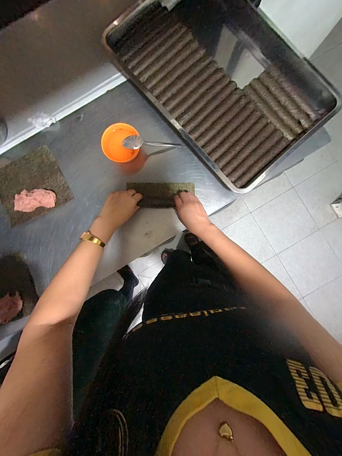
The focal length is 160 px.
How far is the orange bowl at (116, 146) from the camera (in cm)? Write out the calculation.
Opposite edges: (119, 122), (119, 163)
Physical size ≈ 11.6 cm
Apparent size = 163 - 122 = 41 px
Distance = focal length * physical size / apparent size = 160 * 11.6 / 41 = 45.3 cm
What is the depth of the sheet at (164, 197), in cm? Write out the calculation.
Opposite edges: (126, 189), (194, 190)
Physical size ≈ 20.3 cm
Apparent size = sqrt((194 - 126)^2 + (190 - 189)^2) = 68 px
Distance = focal length * physical size / apparent size = 160 * 20.3 / 68 = 47.8 cm
